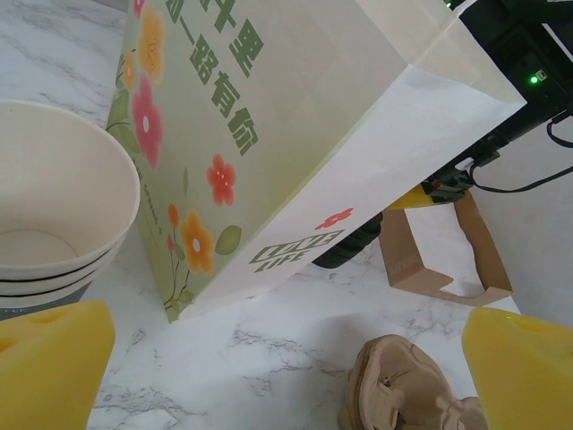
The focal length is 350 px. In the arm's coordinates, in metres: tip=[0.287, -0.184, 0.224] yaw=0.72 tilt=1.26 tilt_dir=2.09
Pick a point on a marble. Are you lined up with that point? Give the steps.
Marble: at (265, 362)
Where the gripper would land if it went straight down: (122, 422)
Offset right in the image ≈ 0.107 m
Offset up in the image ≈ 0.058 m
Image right, in the arm's axes = (cos(yaw), sin(yaw)) = (cos(0.72), sin(0.72)) = (0.752, 0.659)
Image up, in the arm's axes = (-sin(yaw), cos(yaw)) = (-0.659, 0.752)
Move = offset right × image right + offset up × image up = 0.107 × (0.752, 0.659) + 0.058 × (-0.659, 0.752) = (0.042, 0.114) m
New position = tip + move = (0.287, -0.184) + (0.042, 0.114) = (0.329, -0.070) m
Distance to move = √(0.042² + 0.114²) = 0.121 m
Lined up (within 0.02 m)? 0.121 ≥ 0.02, so no
